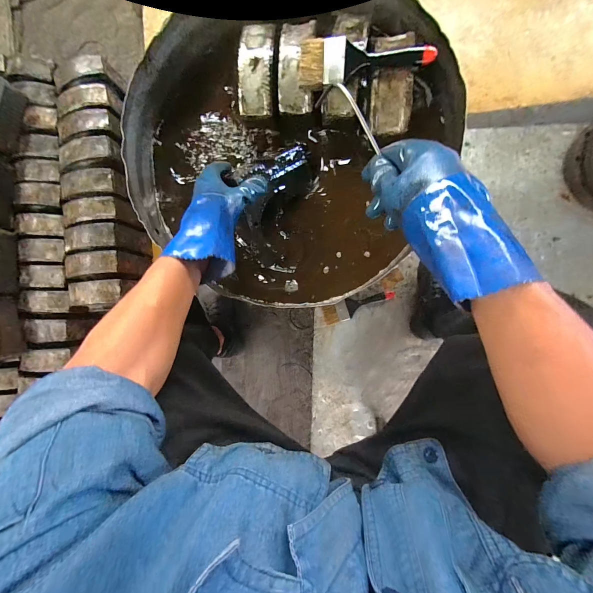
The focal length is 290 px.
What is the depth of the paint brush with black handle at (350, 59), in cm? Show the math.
Opposite edges: (298, 64), (437, 54)
True span across the line of sight: about 21.9 cm
Apparent span = sqrt((437 - 298)^2 + (64 - 54)^2) = 139 px
Depth = focal length * true span / apparent span = 290 * 21.9 / 139 = 45.7 cm
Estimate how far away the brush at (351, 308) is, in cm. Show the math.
Opposite edges: (322, 318), (395, 292)
True span across the line of sight: about 22.3 cm
Apparent span = sqrt((395 - 322)^2 + (318 - 292)^2) = 77 px
Depth = focal length * true span / apparent span = 290 * 22.3 / 77 = 84.0 cm
